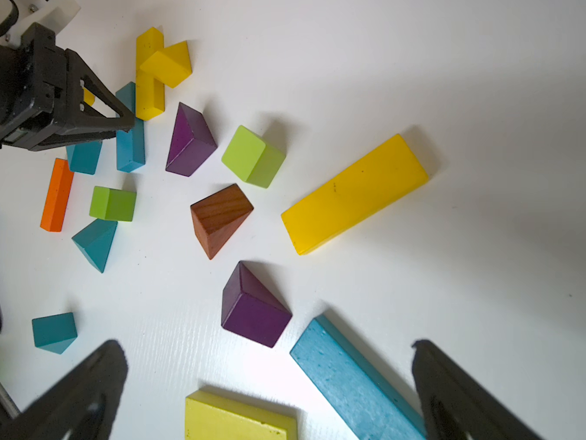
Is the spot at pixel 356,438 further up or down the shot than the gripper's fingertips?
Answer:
The spot at pixel 356,438 is further down in the shot.
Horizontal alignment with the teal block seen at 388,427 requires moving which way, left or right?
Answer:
Going by the photo, right.
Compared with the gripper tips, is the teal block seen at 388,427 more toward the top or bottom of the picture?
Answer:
The teal block seen at 388,427 is closer to the bottom edge than the gripper tips.
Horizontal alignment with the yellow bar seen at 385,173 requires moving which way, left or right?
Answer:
Going by the photo, right.
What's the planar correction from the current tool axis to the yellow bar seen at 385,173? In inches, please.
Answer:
It's 2.8 in right and 0.8 in up in the gripper's frame.
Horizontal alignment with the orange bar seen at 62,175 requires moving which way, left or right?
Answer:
Going by the photo, left.
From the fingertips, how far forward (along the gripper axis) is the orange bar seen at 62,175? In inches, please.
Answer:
Something like 11.0 in.
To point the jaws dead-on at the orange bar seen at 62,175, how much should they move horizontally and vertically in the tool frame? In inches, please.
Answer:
Go 10.3 in left and 2.4 in down.
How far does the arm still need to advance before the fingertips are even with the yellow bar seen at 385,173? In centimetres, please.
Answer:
9.6 cm along the approach axis.
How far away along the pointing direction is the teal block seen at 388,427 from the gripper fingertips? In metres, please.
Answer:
Around 0.024 m forward.
